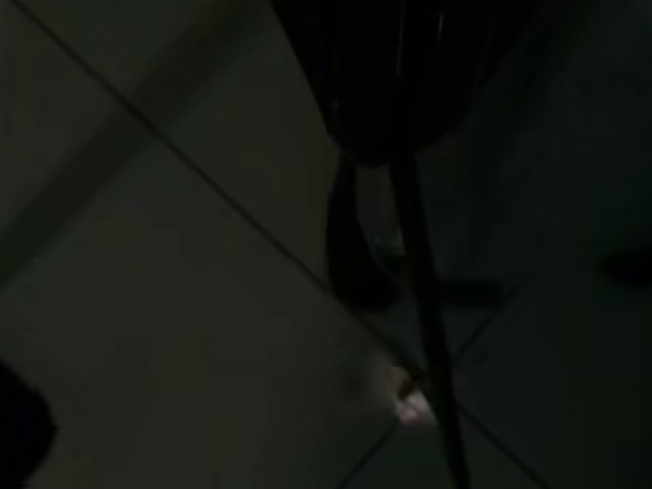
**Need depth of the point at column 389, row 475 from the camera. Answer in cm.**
61.7

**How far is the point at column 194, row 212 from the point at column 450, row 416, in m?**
0.533

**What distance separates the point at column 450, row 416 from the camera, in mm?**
130

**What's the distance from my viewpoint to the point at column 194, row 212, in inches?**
25.3

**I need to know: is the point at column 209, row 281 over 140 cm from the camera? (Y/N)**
N

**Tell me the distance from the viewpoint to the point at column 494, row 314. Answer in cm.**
62.8

